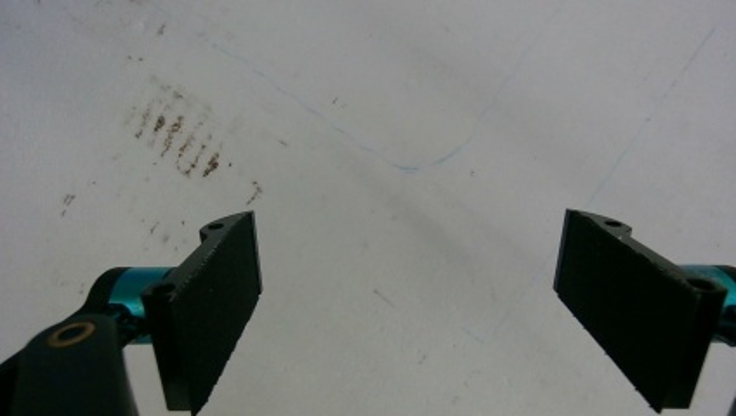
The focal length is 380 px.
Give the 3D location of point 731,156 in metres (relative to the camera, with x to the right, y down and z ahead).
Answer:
(0.183, -0.026, 0.189)

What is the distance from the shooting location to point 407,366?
0.688 ft

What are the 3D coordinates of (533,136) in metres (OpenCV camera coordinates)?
(0.090, -0.039, 0.204)

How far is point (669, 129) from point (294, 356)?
0.24m

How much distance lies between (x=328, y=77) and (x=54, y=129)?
189mm

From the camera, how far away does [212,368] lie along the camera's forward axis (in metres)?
0.08

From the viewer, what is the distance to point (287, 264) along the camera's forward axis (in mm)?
222

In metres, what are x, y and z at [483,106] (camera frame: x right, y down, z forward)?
(0.064, -0.056, 0.208)

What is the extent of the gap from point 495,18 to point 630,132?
0.312 ft

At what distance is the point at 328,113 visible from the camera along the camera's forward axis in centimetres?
22.1

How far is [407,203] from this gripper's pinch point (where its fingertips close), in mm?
102

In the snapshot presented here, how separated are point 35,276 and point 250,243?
0.24 meters

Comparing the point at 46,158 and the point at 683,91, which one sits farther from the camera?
the point at 46,158

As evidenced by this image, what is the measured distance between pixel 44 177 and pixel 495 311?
298mm

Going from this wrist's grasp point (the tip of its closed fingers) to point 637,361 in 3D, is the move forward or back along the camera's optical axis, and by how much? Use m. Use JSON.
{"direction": "back", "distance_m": 0.036}

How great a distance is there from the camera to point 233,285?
8.9 centimetres

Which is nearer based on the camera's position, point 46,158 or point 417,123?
point 417,123

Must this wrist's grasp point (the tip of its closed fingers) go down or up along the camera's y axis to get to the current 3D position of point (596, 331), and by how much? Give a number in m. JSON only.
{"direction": "down", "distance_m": 0.023}

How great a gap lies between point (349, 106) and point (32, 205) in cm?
22.3

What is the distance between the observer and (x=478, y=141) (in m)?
0.21

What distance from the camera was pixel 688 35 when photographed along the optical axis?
0.637 ft

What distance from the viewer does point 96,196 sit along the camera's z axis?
24.3 cm

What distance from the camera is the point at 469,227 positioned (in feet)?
0.68

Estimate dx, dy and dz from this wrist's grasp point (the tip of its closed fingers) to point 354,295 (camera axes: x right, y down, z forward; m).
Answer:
(-0.016, 0.044, 0.103)

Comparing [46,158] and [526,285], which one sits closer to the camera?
[526,285]
